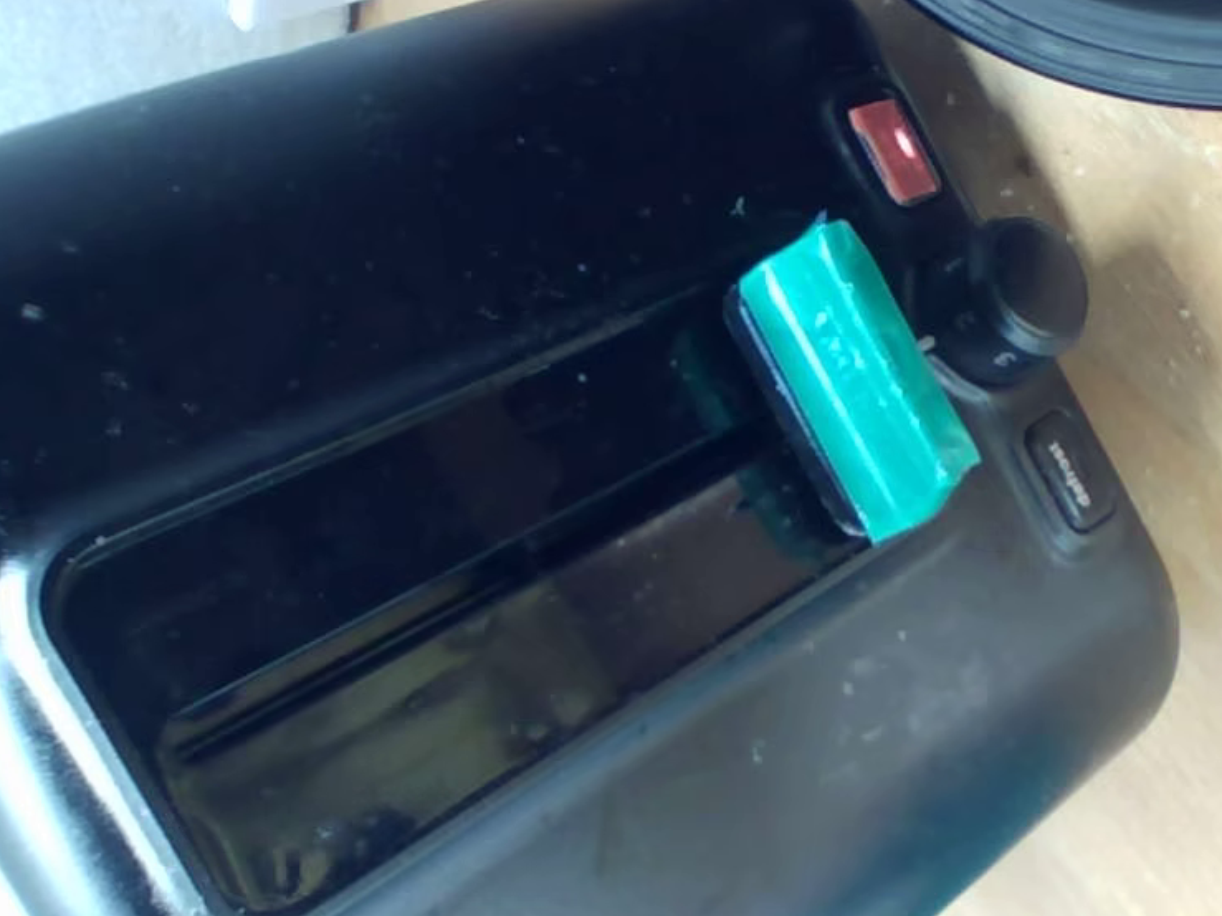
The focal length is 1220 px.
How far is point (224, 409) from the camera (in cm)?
19.2
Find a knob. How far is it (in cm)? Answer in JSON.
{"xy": [1022, 286], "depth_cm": 26.8}
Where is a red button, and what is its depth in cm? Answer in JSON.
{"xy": [892, 151], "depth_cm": 28.4}
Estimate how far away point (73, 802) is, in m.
0.175
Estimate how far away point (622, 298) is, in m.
0.238
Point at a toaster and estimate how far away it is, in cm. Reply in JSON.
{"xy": [414, 602], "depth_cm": 20.0}
